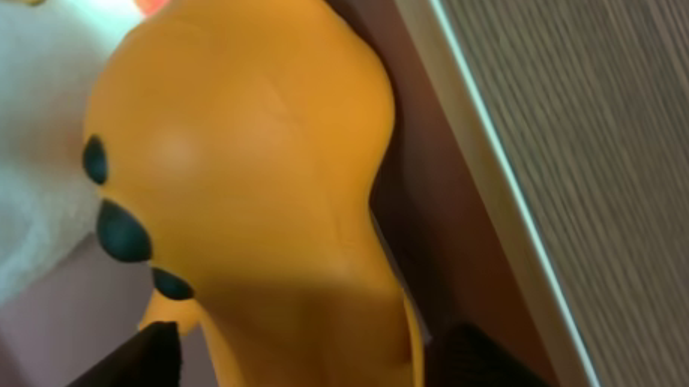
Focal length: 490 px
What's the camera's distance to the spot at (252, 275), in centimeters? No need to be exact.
roughly 10 centimeters
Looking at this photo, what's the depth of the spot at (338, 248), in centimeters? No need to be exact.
roughly 10 centimeters
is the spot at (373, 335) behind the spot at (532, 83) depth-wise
no
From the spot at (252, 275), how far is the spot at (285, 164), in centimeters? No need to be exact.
roughly 2 centimeters
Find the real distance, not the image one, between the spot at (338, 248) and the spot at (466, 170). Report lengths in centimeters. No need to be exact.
roughly 3 centimeters
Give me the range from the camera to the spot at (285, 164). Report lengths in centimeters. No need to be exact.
roughly 9 centimeters
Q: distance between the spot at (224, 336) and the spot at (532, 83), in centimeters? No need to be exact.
roughly 16 centimeters
